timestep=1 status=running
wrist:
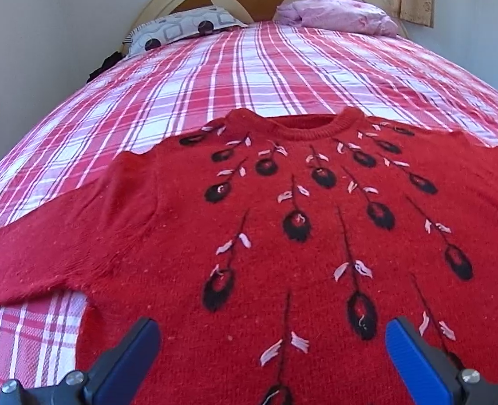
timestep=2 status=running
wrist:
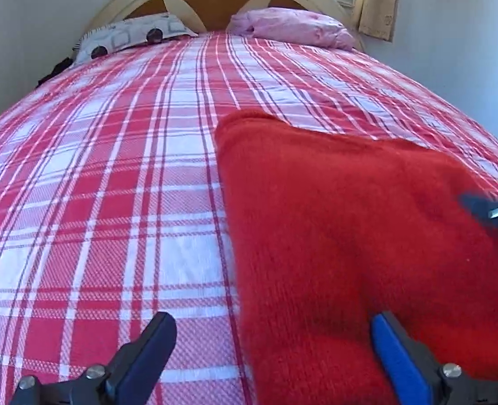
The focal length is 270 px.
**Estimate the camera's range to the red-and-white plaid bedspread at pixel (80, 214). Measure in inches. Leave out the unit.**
7.6

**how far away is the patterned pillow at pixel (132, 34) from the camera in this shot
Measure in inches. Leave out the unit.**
35.1

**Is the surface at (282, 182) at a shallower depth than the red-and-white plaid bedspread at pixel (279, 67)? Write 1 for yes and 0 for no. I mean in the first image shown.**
1

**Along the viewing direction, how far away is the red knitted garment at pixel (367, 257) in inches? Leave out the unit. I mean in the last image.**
4.8

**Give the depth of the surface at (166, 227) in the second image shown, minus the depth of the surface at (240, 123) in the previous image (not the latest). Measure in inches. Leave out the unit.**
-3.3

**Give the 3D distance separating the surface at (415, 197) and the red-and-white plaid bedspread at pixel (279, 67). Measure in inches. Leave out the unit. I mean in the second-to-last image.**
15.3

